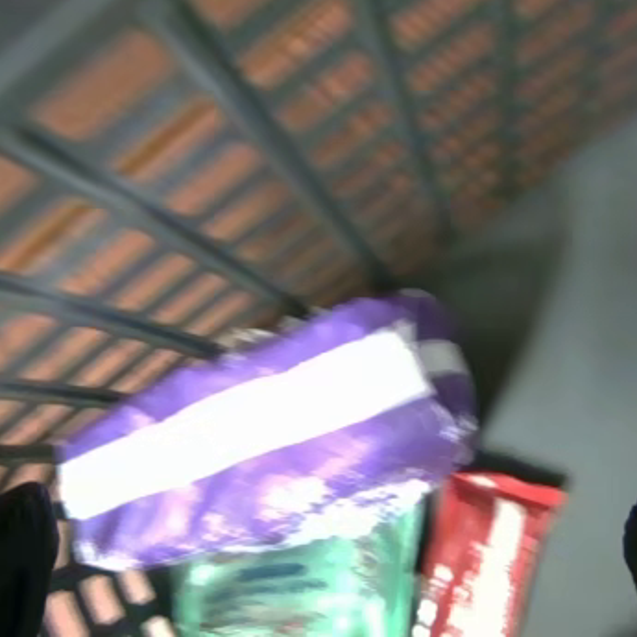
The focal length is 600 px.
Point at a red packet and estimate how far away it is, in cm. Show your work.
Location: (493, 514)
Edge pixels: (428, 546), (532, 573)
Size in pixels = sqrt((532 - 428)^2 + (573 - 546)^2) = 107 px
True size: about 4.7 cm
Depth = focal length * true size / size in pixels = 600 * 4.7 / 107 = 26.4 cm
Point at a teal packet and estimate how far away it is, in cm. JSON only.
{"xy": [329, 588], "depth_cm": 24.7}
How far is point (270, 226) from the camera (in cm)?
19.0
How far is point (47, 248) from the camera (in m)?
0.142
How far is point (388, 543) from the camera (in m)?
0.261
